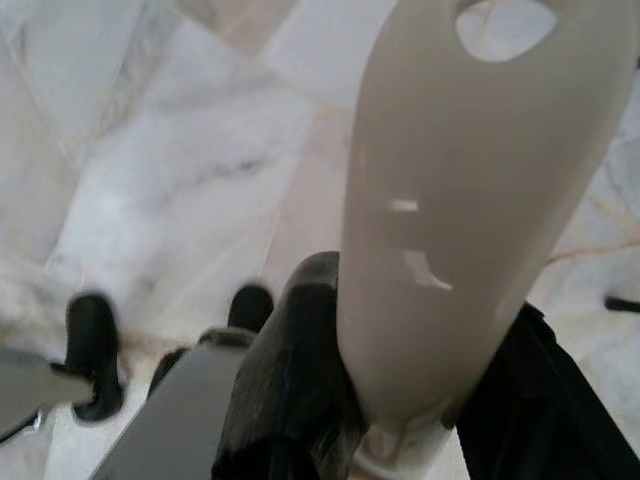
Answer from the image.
What's farther from the viewpoint: pixel (378,394) or pixel (2,285)? pixel (2,285)
Estimate how far from the lens pixel (127,350) is. Use centimeters. Roughly is fine. Digits only. 65
What distance is pixel (427,458) from the camera at, in centimeters? Roughly is fine. Digits only. 8
Is pixel (117,388) nearer to the camera than pixel (618,296), or the other way round? pixel (117,388)
Give the depth of pixel (94,228) relative to the camera. Use centimeters. Roughly is fine. Digits only. 64
